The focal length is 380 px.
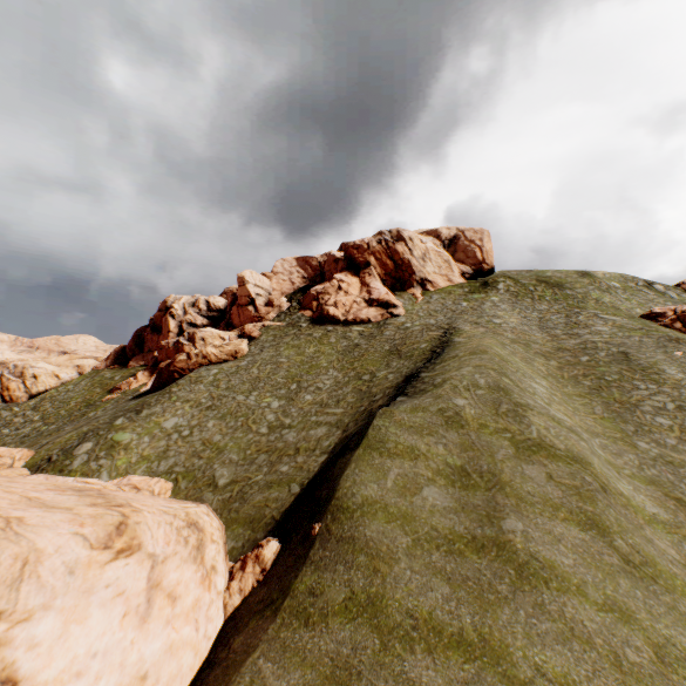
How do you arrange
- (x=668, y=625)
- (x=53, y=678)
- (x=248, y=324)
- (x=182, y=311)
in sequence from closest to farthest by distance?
1. (x=53, y=678)
2. (x=668, y=625)
3. (x=248, y=324)
4. (x=182, y=311)

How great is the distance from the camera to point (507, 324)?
4139 cm

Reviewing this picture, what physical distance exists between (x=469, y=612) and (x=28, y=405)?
64.1 m

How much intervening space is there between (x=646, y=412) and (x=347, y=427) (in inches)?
752

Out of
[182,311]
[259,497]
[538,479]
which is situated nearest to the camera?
[538,479]

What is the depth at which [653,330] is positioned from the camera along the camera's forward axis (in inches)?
1465

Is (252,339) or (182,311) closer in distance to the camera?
(252,339)

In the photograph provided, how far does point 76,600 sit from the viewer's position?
9147mm

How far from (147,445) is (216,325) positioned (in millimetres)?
37035

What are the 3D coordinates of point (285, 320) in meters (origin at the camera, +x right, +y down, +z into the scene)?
(-8.18, -3.21, 53.18)

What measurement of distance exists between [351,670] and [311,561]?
3.72 m

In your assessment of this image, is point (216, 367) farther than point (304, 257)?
No

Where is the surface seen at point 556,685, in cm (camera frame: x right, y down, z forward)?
(466, 748, 832)

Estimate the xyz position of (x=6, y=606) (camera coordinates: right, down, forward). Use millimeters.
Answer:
(-7110, 5563, 8012)

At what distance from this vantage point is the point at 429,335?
130 feet

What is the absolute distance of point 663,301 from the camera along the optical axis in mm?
50912

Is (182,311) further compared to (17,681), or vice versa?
(182,311)

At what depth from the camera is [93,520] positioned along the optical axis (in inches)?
427

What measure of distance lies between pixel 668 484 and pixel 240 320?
5203cm

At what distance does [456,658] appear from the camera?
883cm

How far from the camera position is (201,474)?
2612cm

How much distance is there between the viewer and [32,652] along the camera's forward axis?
26.3 feet

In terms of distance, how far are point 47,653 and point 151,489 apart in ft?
56.7
